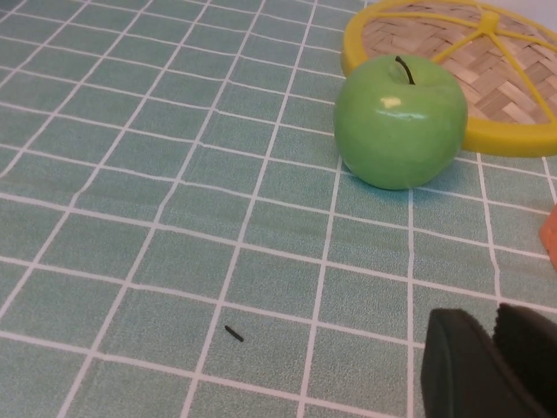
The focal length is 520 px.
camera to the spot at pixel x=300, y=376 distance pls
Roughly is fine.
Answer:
Approximately 9 inches.
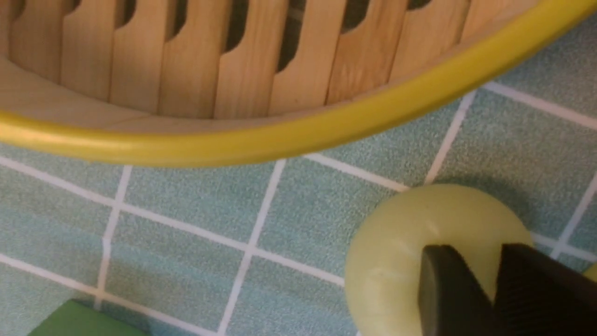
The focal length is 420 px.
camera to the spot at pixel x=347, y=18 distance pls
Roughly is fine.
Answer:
Approximately 5 inches.
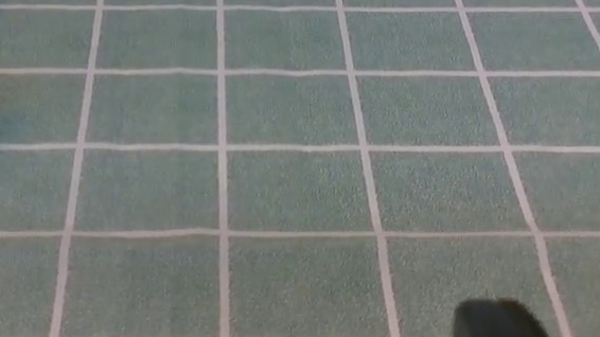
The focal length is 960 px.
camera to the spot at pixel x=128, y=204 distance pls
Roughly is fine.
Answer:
Approximately 12 inches.
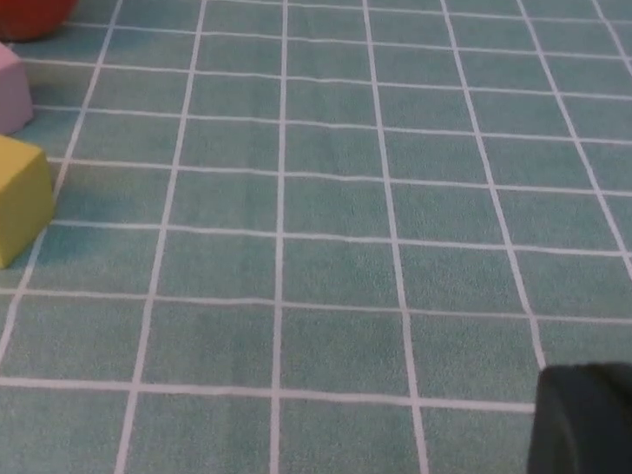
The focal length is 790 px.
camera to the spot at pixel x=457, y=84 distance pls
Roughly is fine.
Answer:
Approximately 17 inches.
